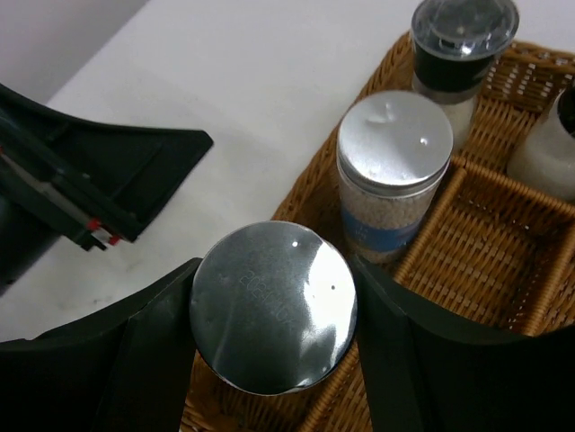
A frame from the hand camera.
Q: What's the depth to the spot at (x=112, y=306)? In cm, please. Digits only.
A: 9.2
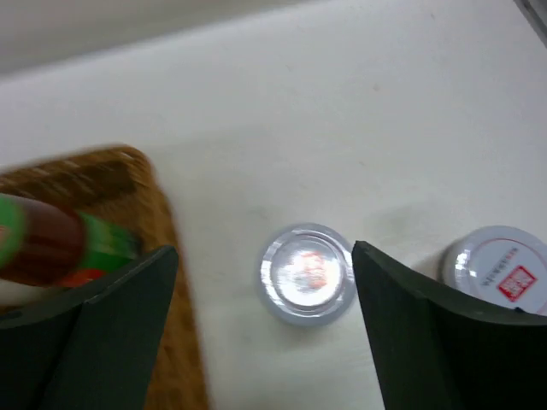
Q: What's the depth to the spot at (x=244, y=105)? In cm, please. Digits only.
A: 35.4
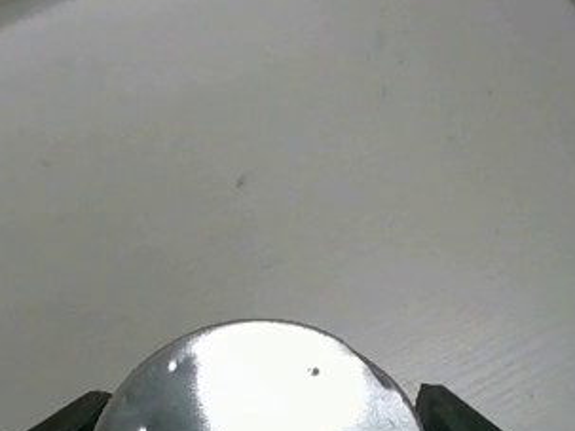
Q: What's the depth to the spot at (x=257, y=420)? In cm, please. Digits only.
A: 10.4
